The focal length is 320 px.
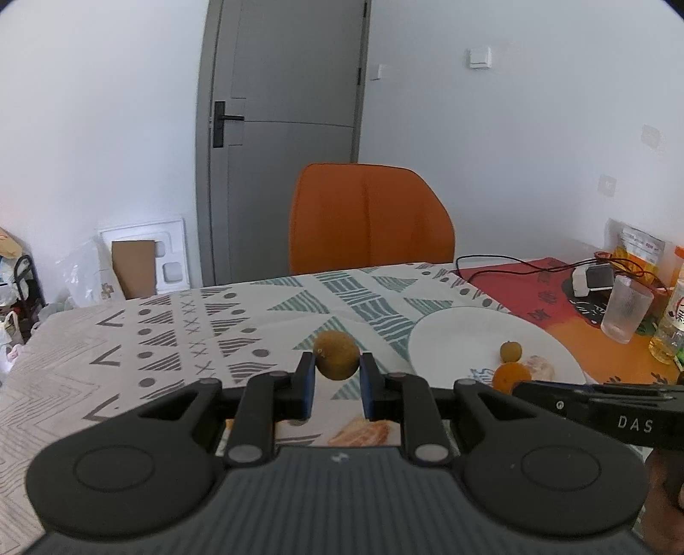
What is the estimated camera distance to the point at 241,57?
1.204m

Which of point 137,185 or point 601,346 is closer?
point 601,346

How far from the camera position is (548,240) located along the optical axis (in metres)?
0.803

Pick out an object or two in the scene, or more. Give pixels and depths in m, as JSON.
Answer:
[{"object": "patterned cloth", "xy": [171, 337], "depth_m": 0.332}, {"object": "brown fruit", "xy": [337, 354], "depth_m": 0.139}]

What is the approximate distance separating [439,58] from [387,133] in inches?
19.13

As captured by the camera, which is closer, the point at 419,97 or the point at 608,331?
the point at 608,331

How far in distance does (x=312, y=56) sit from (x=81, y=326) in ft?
5.357

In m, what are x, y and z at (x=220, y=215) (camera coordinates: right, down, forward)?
(-0.603, -0.355, 1.517)

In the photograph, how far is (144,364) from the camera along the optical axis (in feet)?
0.930

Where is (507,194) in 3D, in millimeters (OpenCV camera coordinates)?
(554, -297, 914)

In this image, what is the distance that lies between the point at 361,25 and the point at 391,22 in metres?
0.252

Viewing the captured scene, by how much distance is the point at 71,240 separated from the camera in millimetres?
1181

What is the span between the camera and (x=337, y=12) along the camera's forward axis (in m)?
1.265

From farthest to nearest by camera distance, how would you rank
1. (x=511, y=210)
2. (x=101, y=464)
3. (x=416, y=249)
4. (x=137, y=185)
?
(x=137, y=185)
(x=511, y=210)
(x=416, y=249)
(x=101, y=464)

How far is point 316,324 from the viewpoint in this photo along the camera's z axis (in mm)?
382

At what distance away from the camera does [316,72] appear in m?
1.399

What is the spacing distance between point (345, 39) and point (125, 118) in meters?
1.217

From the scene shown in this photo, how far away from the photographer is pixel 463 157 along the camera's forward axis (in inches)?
41.44
